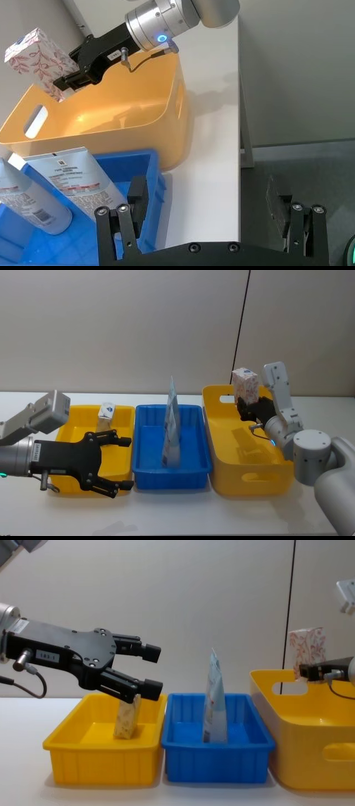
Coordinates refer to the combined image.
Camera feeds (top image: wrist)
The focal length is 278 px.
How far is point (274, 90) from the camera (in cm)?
109.9
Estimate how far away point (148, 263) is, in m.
0.115
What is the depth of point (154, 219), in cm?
43.4
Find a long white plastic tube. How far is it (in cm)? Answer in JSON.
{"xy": [15, 195], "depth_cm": 38.4}
